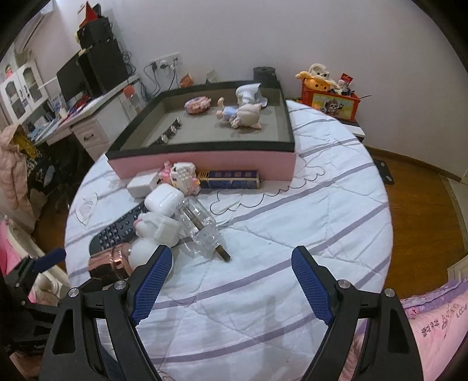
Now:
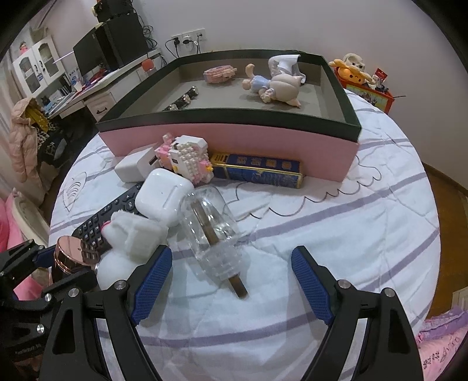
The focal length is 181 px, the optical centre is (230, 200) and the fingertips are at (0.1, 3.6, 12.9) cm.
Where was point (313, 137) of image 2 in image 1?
[265, 153]
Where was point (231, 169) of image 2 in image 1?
[211, 182]
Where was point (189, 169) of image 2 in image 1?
[184, 184]
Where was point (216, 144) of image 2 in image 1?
[200, 165]
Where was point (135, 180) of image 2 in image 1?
[144, 196]
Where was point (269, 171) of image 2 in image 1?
[236, 179]
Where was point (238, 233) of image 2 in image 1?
[220, 222]
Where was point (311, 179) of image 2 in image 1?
[267, 182]
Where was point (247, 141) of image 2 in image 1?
[220, 161]
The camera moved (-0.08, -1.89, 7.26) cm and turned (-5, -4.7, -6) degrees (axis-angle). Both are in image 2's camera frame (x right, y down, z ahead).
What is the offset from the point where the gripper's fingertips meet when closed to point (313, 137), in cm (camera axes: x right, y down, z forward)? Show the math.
Same point in image 1: (265, 153)
Lens distortion: too large to triangulate
Depth by eye ≈ 11.5 cm
Right of the camera ≈ 6.0 cm
Down from the camera ≈ -4.6 cm
From the fingertips = (right, down, depth) - fingertips = (6.0, -4.6, 11.5) - (0.1, 3.6, 12.9) = (5.9, -8.2, -1.4) cm
If I closed now, would that point be between the fingertips? no
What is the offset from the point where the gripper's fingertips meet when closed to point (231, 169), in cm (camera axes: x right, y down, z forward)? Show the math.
Same point in image 1: (211, 182)
Lens distortion: small
With the camera's turn undone = (211, 182) rotated by (5, 4.7, 6) degrees = (229, 165)
Shift in y = 165 - 169 = -4 px, too small to triangulate
Depth by eye ≈ 15.0 cm
Right of the camera = (x - centre x) · depth / focal length = (231 - 230) · 15.0 / 181 = 0.1 cm
Down from the camera = (y - centre y) · depth / focal length = (169 - 200) · 15.0 / 181 = -2.6 cm
From the fingertips = (right, down, depth) - fingertips = (0.1, -2.6, 15.0) - (0.1, 3.6, 12.9) = (0.0, -6.2, 2.1) cm
If I closed now, would that point be between the fingertips? no
